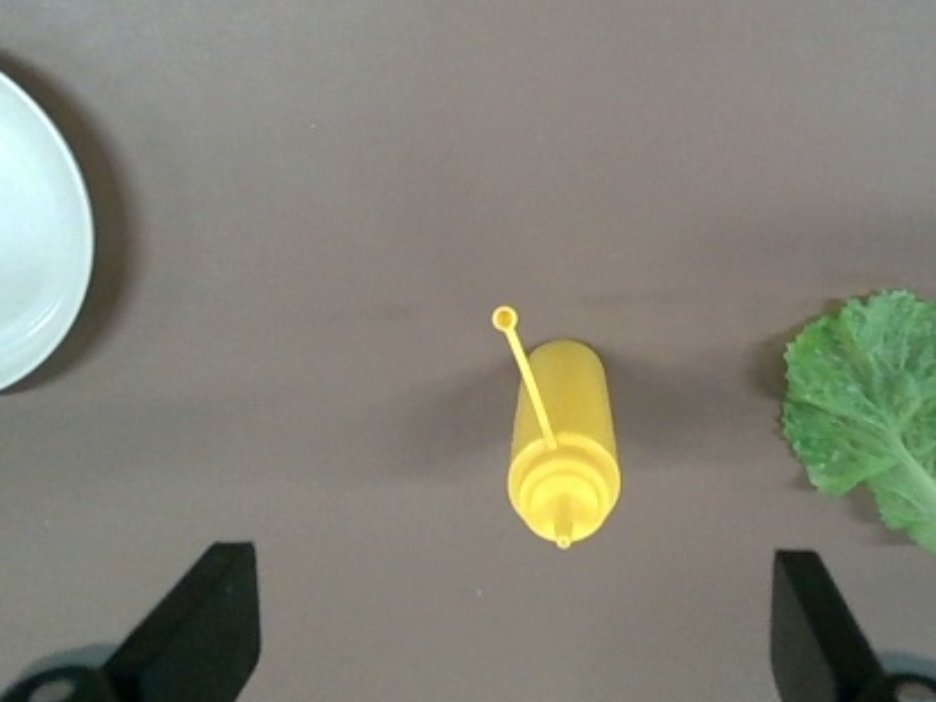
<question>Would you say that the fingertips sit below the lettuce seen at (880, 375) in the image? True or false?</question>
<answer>true</answer>
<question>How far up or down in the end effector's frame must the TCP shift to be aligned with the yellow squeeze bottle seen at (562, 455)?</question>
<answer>down by 0.048 metres</answer>
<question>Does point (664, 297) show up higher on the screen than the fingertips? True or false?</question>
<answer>true</answer>
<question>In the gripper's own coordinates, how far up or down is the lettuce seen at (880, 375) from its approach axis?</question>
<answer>down by 0.049 metres</answer>
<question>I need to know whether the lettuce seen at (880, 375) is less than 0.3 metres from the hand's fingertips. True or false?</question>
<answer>false</answer>
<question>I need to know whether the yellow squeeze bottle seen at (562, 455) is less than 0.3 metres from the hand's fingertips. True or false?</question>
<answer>true</answer>
